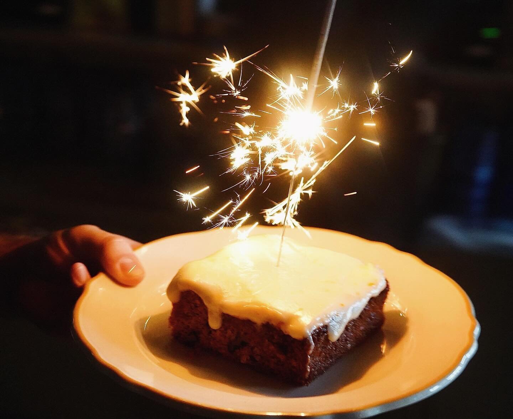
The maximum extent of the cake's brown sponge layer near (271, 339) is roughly 10.6 cm.
